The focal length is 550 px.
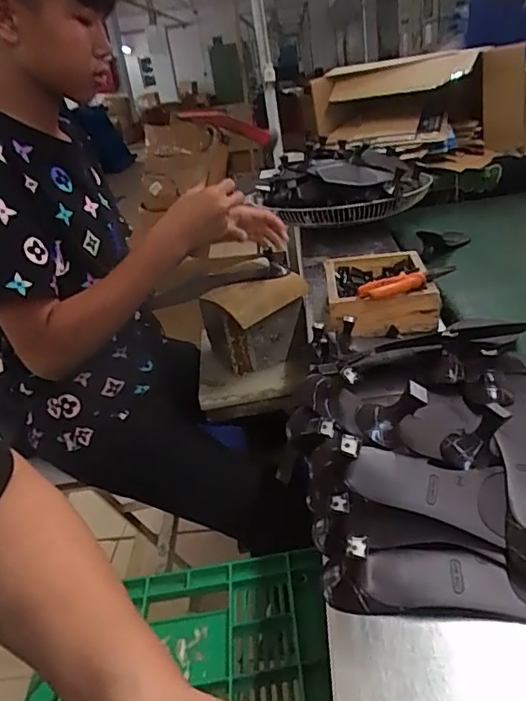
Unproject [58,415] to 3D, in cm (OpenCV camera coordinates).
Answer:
(-32.9, 10.5, 90.3)

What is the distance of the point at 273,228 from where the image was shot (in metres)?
1.008

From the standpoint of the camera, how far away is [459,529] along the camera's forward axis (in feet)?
1.332

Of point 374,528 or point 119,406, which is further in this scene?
point 119,406

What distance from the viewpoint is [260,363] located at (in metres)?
0.998

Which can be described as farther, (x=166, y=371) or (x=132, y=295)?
(x=166, y=371)

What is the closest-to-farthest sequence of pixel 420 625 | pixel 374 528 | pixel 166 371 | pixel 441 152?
pixel 420 625 → pixel 374 528 → pixel 166 371 → pixel 441 152

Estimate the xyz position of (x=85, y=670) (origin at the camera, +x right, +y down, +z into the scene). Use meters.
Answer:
(-0.084, 0.152, 0.266)

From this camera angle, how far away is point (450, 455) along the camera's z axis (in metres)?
0.463

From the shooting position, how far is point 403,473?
43.3cm

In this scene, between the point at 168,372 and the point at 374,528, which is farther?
the point at 168,372

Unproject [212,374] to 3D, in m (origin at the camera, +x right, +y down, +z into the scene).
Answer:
(-0.094, 0.044, 1.016)

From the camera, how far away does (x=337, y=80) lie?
77.61 inches

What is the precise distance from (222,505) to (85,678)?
69.8 cm

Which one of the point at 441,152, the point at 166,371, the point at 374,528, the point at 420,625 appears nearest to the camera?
the point at 420,625

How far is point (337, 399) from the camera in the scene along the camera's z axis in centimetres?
52.6

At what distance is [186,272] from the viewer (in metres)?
1.044

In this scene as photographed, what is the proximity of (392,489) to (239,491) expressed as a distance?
58.1 centimetres

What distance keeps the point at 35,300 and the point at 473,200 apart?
4.598 feet

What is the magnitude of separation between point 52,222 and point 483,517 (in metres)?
0.718

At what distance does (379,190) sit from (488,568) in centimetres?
93.7

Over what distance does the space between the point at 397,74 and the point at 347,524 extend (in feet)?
5.805

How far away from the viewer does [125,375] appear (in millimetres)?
946
